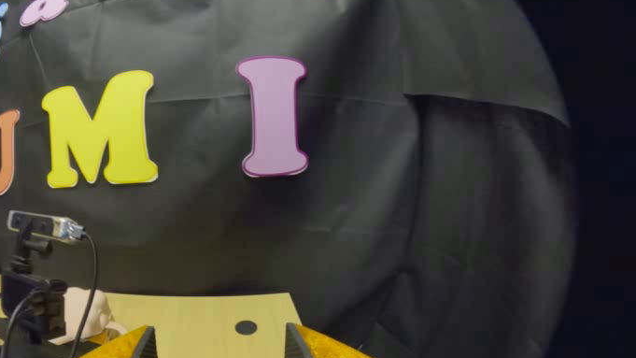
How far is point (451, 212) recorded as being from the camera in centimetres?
81.8

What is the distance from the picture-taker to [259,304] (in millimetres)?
759

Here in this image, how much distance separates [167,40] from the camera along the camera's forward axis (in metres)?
0.63

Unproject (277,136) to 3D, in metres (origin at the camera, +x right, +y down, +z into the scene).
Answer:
(-0.092, -0.119, 0.739)

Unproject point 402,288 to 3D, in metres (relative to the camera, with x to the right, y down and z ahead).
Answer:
(0.303, 0.380, 0.938)

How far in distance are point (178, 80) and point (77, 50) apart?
1.044 ft

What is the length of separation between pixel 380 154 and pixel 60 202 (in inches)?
34.78

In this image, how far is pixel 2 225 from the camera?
548 millimetres

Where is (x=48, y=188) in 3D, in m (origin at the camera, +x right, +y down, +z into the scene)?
(-0.695, -0.007, 0.583)

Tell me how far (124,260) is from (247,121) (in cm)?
52.3

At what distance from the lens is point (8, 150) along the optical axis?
1.743ft

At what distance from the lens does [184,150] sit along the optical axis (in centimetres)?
68.0

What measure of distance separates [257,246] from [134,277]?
359mm

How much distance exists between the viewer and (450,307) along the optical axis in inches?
30.83

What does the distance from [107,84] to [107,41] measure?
0.469 feet

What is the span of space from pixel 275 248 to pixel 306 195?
0.582 feet

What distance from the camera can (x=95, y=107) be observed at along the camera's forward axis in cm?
60.1

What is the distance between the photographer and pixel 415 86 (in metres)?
0.84

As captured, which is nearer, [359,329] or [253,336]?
[253,336]

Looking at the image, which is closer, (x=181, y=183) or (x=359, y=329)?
(x=181, y=183)

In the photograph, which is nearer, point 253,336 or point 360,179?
point 253,336
